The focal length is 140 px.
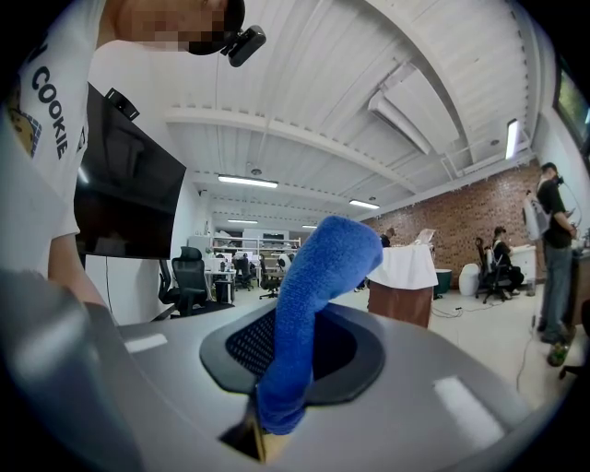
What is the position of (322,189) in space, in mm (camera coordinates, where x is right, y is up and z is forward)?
(691, 1142, 3595)

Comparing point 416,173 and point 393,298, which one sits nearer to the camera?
point 393,298

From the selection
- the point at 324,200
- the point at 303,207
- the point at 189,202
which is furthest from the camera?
the point at 303,207

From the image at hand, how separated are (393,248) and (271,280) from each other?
2.614 meters

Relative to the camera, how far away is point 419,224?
299.4 cm

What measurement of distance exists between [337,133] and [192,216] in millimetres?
3549

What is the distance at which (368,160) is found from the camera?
2.264 m

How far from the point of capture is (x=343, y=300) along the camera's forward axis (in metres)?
2.887

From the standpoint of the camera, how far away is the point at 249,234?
4.326 meters

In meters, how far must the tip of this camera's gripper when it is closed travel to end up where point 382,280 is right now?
0.817

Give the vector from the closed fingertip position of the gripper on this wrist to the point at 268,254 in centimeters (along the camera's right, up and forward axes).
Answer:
(-86.6, -66.8, 420.3)

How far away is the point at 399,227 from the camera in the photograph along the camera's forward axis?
11.691 feet

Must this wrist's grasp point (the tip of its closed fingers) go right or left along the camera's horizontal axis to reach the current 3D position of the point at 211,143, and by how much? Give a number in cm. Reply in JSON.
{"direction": "left", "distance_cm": 143.4}

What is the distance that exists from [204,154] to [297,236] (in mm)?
3597

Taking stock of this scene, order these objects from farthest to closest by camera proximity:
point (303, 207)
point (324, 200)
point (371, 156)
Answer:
point (303, 207), point (324, 200), point (371, 156)

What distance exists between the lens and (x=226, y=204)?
418.4cm

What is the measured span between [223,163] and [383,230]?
478.3 cm

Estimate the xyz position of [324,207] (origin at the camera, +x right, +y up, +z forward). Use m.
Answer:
(0.996, 0.845, 4.742)

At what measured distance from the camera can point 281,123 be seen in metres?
1.656

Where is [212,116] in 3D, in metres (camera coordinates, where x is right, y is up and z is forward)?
(-1.079, 1.489, 1.319)

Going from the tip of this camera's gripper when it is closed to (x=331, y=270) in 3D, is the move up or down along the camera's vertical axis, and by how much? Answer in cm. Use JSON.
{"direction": "up", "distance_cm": 3.1}

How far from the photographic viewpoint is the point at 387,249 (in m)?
0.720

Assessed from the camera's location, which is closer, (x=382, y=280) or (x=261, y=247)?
(x=382, y=280)

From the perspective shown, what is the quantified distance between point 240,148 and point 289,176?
4.041 ft

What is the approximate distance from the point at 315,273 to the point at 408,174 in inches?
153.18

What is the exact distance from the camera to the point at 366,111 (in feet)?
4.506

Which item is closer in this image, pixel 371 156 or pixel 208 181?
pixel 371 156
